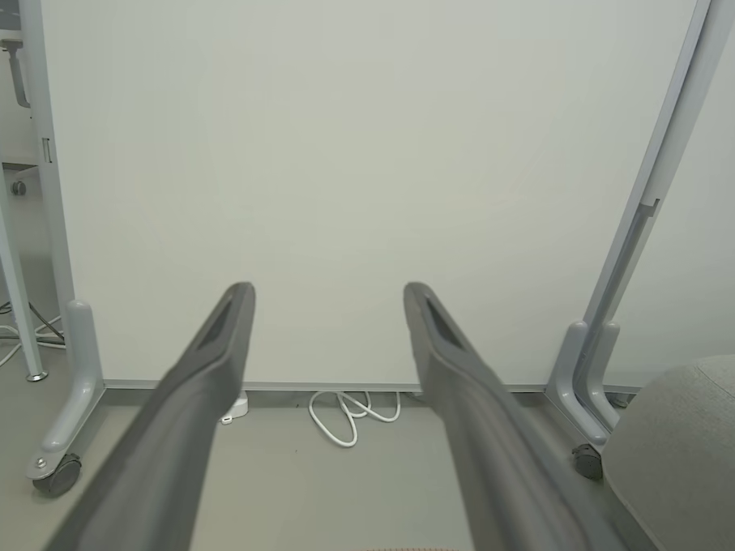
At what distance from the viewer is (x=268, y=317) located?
28.30 inches

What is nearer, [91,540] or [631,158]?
[91,540]

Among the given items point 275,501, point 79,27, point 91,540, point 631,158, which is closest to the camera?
point 91,540

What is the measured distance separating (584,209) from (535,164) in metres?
0.140

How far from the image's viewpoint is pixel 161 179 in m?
0.591

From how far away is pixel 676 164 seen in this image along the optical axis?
72.9cm

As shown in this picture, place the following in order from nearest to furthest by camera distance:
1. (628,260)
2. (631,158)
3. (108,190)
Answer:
(108,190), (631,158), (628,260)

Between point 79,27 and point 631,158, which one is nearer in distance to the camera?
point 79,27

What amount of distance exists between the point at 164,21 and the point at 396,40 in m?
0.327

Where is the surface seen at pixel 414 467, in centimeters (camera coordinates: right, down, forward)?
(8.7, 35.7, 74.6)

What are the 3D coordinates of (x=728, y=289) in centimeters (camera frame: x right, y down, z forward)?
(77.8, 3.1, 87.3)

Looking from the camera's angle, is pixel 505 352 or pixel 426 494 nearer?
pixel 426 494

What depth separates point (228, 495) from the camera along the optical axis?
637 millimetres

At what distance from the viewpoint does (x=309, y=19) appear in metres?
0.538

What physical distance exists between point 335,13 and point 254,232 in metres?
0.348

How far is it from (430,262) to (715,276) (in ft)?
2.059

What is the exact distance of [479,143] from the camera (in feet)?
2.144

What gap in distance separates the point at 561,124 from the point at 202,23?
575 millimetres

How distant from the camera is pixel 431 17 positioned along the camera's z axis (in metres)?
0.564

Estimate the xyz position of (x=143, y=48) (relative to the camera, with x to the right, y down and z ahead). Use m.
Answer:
(-0.312, -0.318, 0.516)

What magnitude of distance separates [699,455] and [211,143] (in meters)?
0.774

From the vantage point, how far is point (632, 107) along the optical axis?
672mm

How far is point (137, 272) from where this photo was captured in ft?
2.118
